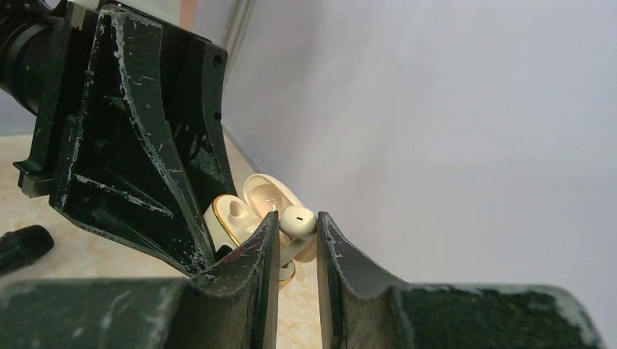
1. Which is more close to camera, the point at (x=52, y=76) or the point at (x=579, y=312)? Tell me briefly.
It's the point at (x=579, y=312).
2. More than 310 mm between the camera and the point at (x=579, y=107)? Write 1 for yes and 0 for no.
1
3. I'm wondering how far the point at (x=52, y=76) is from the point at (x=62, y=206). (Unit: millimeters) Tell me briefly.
It comes to 58 mm.
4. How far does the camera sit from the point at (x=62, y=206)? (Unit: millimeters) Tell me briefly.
About 144 mm.
